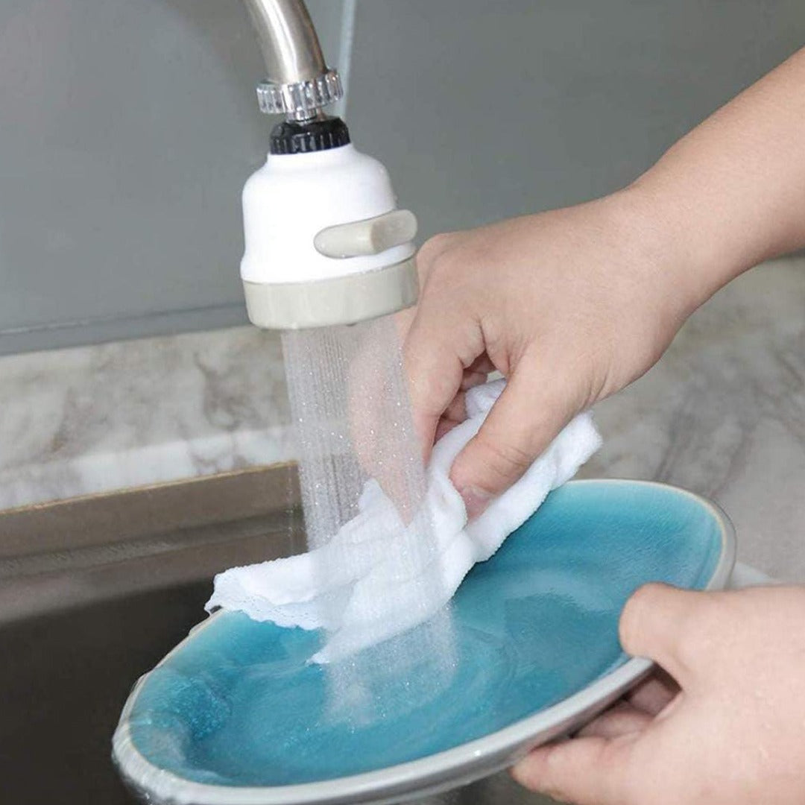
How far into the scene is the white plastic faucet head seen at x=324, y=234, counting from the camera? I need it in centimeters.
Looks like 65.6 centimeters.
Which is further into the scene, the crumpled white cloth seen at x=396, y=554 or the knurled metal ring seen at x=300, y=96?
Looks like the crumpled white cloth.
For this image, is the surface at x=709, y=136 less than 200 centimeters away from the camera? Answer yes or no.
yes
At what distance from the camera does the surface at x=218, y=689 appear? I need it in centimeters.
The surface at x=218, y=689 sits about 77.9 centimeters away.
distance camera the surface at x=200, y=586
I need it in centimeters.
Approximately 99.2 centimeters.
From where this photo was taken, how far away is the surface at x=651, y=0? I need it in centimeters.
102.3 centimeters from the camera.
